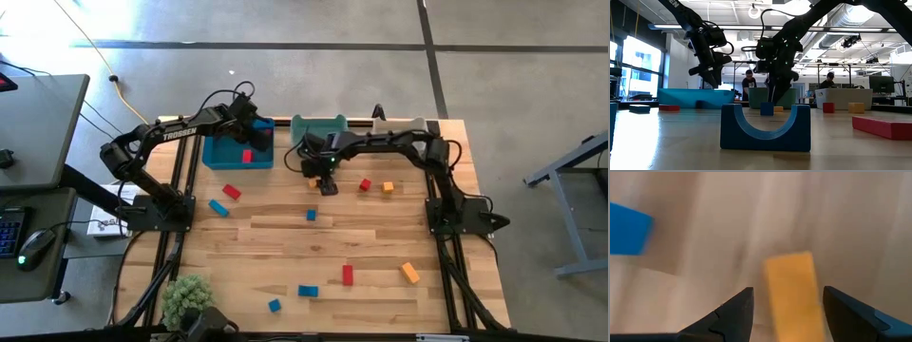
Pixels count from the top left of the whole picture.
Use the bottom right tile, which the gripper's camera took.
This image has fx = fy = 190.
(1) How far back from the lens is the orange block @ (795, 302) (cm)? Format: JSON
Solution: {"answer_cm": 11.3}
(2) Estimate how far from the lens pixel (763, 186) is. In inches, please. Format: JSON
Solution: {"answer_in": 5.2}
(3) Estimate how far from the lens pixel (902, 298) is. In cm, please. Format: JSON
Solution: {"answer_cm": 12.4}
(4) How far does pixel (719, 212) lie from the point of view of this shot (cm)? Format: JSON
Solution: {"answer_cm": 13.4}
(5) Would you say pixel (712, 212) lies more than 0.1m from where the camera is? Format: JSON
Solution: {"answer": true}
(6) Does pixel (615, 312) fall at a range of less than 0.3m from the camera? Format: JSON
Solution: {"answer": true}
